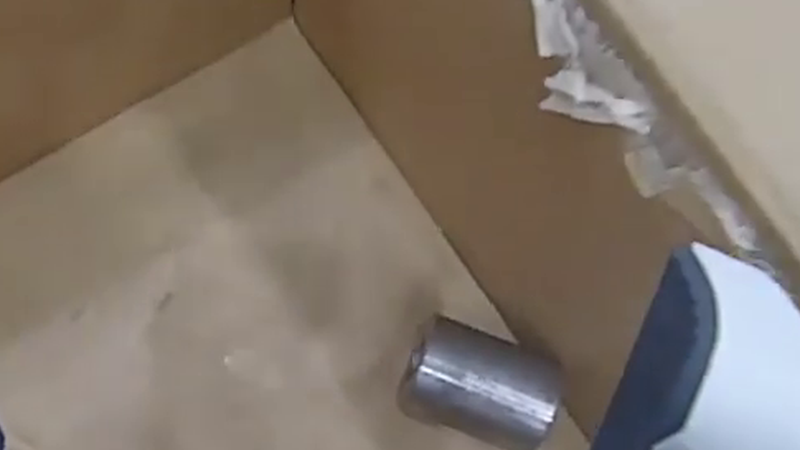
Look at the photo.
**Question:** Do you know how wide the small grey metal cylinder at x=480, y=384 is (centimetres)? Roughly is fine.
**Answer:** 4 centimetres

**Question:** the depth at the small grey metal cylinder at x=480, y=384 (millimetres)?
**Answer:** 285 millimetres

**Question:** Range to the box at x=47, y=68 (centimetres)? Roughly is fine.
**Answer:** 27 centimetres

